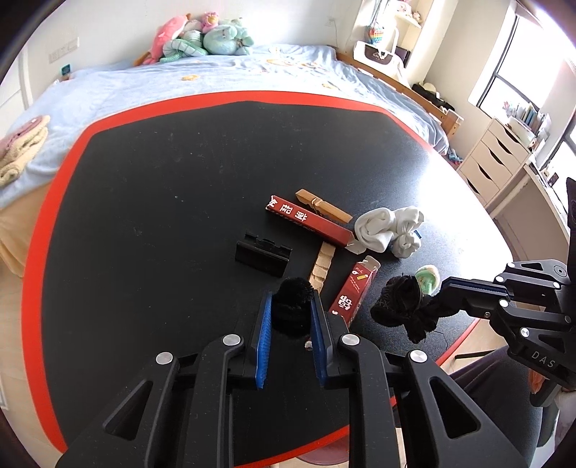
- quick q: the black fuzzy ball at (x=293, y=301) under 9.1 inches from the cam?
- yes
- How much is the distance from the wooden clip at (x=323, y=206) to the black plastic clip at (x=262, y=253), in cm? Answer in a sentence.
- The wooden clip at (x=323, y=206) and the black plastic clip at (x=262, y=253) sit about 7.9 centimeters from each other.
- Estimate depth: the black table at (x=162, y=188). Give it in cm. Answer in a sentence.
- Looking through the camera, the black table at (x=162, y=188) is about 19.4 centimeters away.
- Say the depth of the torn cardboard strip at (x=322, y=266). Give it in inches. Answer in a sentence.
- The depth of the torn cardboard strip at (x=322, y=266) is 7.0 inches.
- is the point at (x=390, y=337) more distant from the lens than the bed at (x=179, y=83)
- no
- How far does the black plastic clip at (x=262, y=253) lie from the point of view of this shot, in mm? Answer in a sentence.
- Along the camera's viewing axis, the black plastic clip at (x=262, y=253) is 159 millimeters out.
